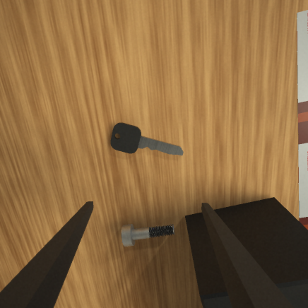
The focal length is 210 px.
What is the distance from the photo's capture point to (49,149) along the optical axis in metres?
0.14

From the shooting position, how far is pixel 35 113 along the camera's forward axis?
13.8 centimetres

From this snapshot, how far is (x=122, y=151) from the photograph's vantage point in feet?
0.46

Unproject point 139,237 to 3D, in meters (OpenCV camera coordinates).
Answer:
(-0.010, 0.060, 0.151)

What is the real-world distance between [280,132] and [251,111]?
0.02 meters

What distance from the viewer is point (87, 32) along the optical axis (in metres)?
0.12

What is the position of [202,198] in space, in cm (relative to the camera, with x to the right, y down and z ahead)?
(3.5, 3.2, 15.3)

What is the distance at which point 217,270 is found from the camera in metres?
0.11

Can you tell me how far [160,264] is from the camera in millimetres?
172

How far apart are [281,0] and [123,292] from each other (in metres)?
0.23

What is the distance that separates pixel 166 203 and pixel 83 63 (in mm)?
108

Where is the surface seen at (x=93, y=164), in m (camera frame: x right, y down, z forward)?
(-0.042, 0.007, 0.147)

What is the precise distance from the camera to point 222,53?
0.408ft

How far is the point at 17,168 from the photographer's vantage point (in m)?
0.15

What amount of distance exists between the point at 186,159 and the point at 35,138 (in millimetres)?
104

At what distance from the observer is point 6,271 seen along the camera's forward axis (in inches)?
7.10
